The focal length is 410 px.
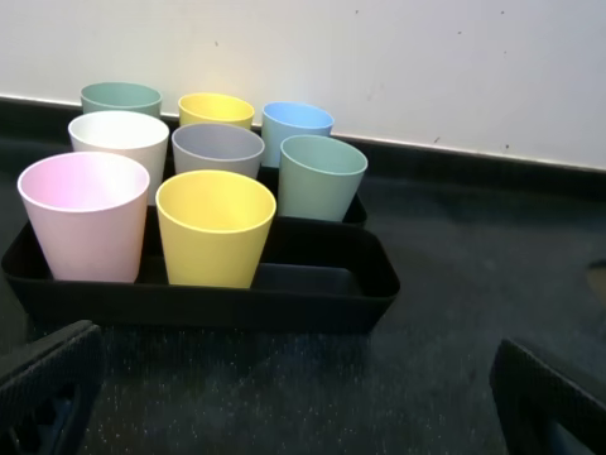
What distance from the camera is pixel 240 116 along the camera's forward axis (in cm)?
42.3

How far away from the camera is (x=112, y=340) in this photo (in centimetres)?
25.5

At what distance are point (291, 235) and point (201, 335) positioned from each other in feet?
0.347

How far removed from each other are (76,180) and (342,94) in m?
0.308

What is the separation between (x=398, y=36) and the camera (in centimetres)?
44.5

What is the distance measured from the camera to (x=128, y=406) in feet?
0.727

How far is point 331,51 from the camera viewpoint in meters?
0.441

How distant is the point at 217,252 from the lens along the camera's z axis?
0.792ft

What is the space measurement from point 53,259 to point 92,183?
0.191ft

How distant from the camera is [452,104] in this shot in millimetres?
500

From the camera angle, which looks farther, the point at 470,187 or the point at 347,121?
the point at 470,187

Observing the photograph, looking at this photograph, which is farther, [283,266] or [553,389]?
[283,266]

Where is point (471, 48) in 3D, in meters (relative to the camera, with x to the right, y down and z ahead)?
(0.187, -0.199, 0.466)

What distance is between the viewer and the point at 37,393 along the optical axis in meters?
0.070

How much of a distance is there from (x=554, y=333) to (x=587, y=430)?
327 millimetres

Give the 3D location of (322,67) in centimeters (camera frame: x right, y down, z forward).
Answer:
(2.1, -17.5, 44.9)

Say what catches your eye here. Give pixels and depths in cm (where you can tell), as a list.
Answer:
- black tray (322,301): 27.4 cm
- grey cup (217,149): 35.9 cm
- darker green cup (121,97)
- pale green cup (322,176): 31.9 cm
- yellow cup (215,228)
- pink cup (83,216): 22.3 cm

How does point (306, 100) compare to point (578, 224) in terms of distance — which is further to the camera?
point (578, 224)
